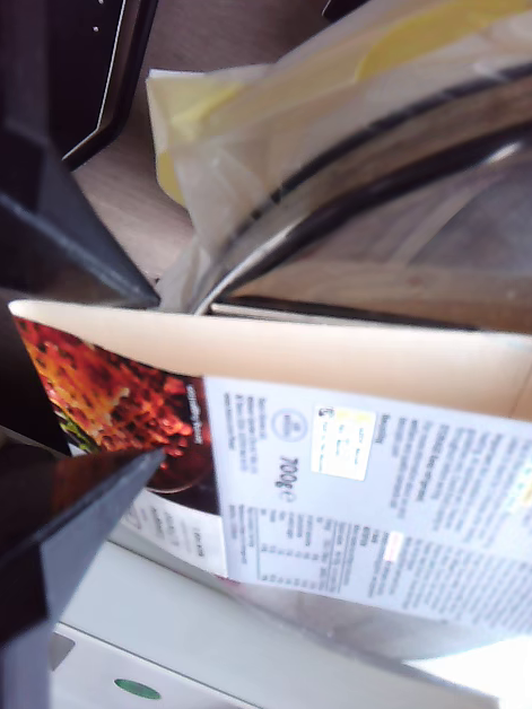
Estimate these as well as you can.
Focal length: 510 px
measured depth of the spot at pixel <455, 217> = 10.1 cm
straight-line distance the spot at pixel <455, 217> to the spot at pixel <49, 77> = 69.3 cm
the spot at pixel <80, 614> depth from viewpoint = 26.3 cm
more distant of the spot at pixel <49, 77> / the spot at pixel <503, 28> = The spot at pixel <49, 77>
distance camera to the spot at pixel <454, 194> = 9.9 cm
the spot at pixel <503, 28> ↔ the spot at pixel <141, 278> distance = 8.7 cm
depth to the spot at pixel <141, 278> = 11.9 cm
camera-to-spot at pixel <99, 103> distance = 69.2 cm
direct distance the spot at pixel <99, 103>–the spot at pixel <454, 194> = 71.7 cm
